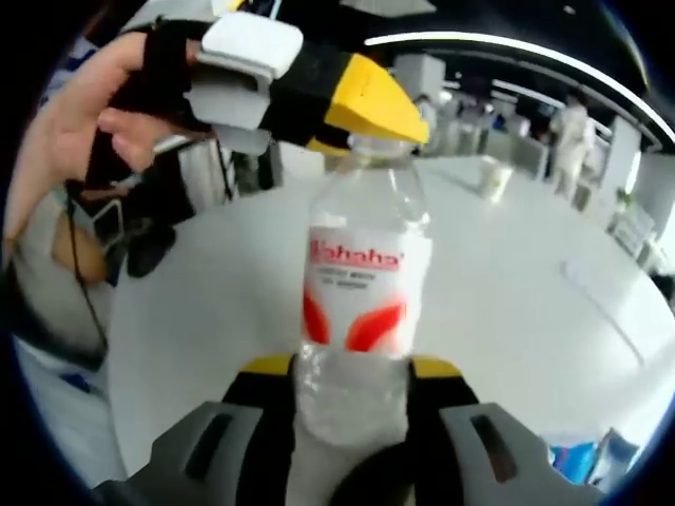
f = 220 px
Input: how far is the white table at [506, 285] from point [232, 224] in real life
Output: approx 37.6 cm
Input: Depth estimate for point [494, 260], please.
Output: Somewhere near 24.7 cm.
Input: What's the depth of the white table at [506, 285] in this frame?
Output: Its depth is about 21.5 cm.
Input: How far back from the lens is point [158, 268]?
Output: Around 22.3 cm.
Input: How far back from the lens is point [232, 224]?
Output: About 29.8 cm.
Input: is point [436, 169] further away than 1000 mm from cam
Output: no
